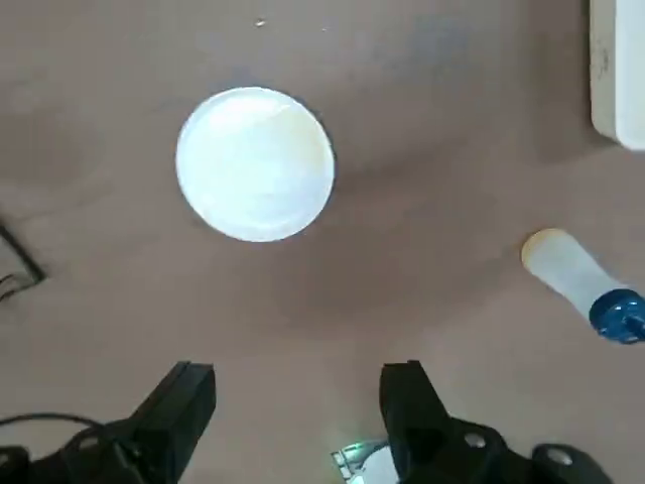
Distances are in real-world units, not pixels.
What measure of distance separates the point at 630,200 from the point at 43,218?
2.518 ft

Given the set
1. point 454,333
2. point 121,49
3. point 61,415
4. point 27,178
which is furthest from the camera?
point 61,415

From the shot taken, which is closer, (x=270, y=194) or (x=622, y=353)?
(x=270, y=194)

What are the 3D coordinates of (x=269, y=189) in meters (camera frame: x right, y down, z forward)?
(-0.070, -0.071, 0.485)

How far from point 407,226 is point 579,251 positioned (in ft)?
0.70

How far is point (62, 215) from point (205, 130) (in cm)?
22.9

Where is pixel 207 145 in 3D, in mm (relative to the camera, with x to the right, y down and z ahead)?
(-141, -120, 464)

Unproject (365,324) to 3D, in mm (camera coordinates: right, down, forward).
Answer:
(59, 117, 584)

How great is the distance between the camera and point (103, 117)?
1.484 feet

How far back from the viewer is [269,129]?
1.481ft

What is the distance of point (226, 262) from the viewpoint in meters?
0.54

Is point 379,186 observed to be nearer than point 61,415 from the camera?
Yes

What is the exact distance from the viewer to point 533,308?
57.7 cm

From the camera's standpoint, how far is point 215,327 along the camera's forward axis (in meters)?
0.58

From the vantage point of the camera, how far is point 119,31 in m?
0.41

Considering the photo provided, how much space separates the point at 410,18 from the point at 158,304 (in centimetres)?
49.0

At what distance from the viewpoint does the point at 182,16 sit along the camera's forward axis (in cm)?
41.0

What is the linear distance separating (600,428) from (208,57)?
85.7 cm

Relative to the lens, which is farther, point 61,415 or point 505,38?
point 61,415

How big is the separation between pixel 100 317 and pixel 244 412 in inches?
10.98

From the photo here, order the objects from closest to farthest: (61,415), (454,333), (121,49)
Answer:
(121,49) → (454,333) → (61,415)

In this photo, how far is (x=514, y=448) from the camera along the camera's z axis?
0.71 meters

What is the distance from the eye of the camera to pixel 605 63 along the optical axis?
39.4 centimetres
